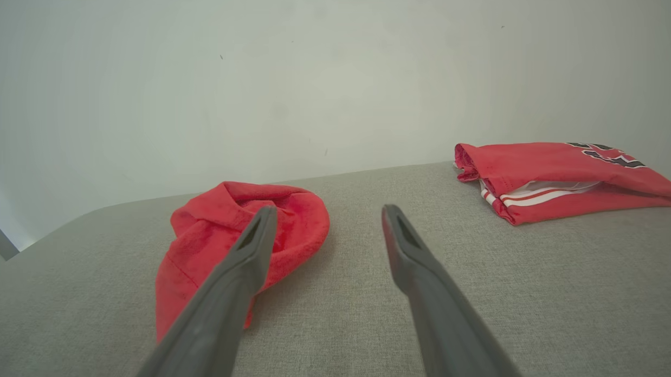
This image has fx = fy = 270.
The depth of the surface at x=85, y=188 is 782 mm.
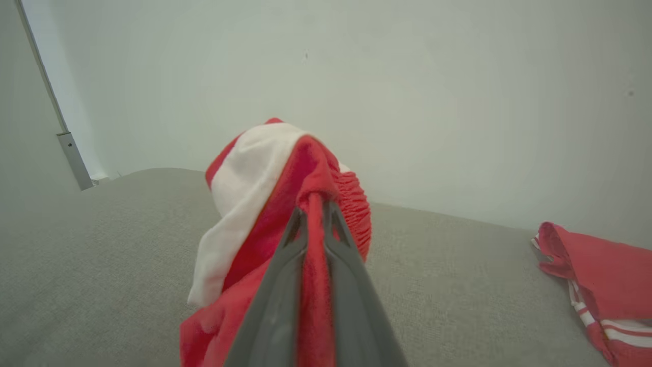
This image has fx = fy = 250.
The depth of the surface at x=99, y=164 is 1006 mm.
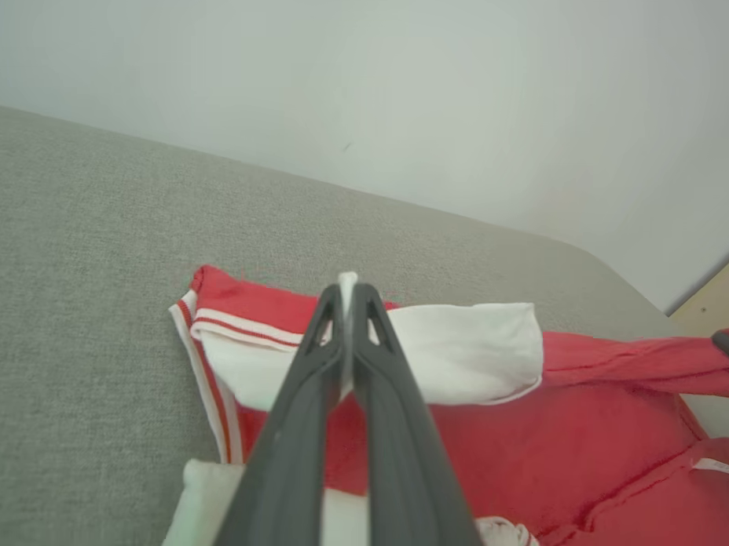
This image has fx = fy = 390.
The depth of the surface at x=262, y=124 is 526 mm.
